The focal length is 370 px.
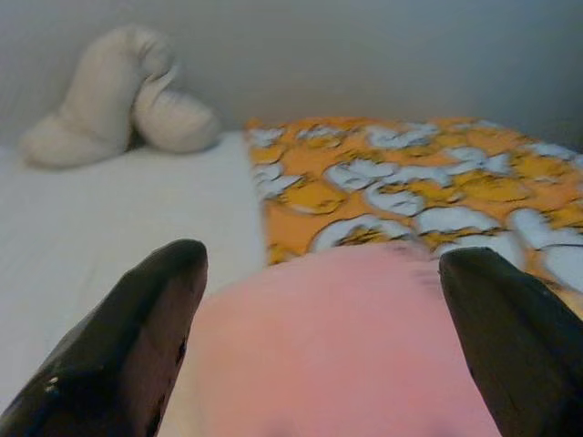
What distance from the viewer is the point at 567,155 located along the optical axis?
2.867 feet

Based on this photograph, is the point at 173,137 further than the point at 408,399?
Yes

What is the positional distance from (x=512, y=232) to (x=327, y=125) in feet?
2.063

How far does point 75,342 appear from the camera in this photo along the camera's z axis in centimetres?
6.1

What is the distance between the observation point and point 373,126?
42.94 inches

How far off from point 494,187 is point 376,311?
24.02 inches

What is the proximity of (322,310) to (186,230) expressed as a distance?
41.7cm

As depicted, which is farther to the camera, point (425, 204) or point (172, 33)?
point (172, 33)

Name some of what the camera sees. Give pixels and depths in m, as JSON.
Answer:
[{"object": "toy", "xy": [114, 96], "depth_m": 0.873}]

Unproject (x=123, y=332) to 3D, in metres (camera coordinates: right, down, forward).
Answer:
(-0.028, 0.019, 0.062)

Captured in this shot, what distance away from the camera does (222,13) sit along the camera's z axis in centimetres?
94.6

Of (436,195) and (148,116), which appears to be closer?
(436,195)

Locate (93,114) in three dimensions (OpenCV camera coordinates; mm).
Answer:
(-473, -252, 876)

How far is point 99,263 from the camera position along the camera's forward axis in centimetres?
54.7

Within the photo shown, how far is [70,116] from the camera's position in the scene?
876 mm

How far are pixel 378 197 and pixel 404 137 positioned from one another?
1.235ft

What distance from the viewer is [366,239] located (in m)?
0.573

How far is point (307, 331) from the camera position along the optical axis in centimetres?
24.6
